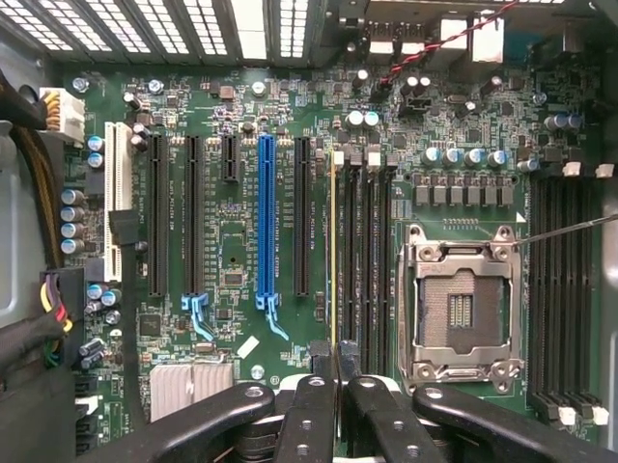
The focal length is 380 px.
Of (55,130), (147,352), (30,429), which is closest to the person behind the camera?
(30,429)

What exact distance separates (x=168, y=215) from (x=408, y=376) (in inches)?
6.66

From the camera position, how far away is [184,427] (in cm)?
8.3

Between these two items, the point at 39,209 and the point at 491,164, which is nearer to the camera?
the point at 39,209

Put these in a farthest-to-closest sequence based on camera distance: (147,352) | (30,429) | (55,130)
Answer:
(147,352) > (55,130) > (30,429)

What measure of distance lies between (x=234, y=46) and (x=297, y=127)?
0.179 ft

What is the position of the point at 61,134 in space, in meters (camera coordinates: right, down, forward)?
(-0.127, -0.053, 0.194)

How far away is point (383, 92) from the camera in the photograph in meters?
0.215

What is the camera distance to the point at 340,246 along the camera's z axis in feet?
0.729

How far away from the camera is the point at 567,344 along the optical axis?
229 mm

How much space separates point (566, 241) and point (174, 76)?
25.4 centimetres

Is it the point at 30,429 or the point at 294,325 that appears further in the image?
the point at 294,325

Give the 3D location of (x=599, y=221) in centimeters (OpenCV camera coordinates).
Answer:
(13.9, -0.7, 18.0)

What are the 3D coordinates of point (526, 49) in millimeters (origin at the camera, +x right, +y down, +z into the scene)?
(131, -112, 226)

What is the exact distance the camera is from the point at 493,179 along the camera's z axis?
0.230m

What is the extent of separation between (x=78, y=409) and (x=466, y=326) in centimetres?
22.4

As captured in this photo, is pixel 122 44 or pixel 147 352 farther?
pixel 147 352

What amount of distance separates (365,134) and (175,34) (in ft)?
0.374

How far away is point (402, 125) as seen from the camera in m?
0.227

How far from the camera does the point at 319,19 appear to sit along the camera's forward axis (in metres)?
0.174

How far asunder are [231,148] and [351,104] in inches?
2.96

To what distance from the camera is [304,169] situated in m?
0.217

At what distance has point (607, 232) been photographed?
23.4cm
